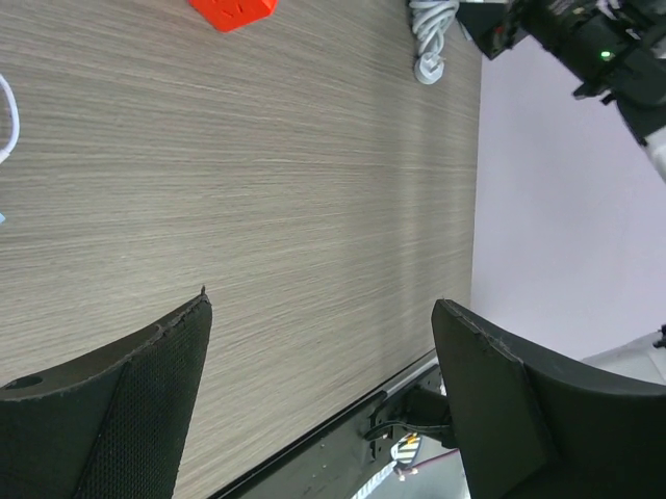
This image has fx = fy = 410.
Operator: Estimate the straight-line distance from the gripper tips to the orange cube socket. (in meters) Leave out the unit.
Robot: 0.244
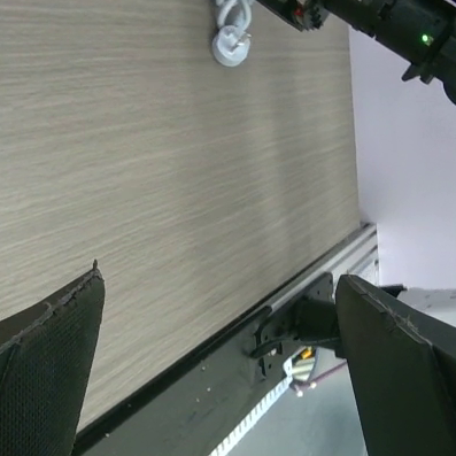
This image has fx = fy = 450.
Operator: Estimate the straight-line distance from the gripper tips to the white plug located at (230, 45). (in meters) Leave out the unit.
Robot: 0.367
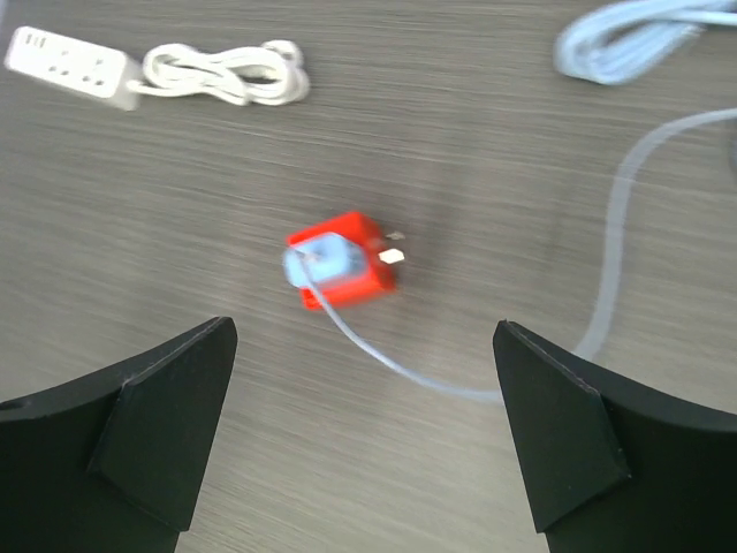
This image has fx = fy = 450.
Operator: Estimate the straight-line distance from the gripper tips to the red cube socket. (in meters) Leave out the unit.
Robot: 0.173
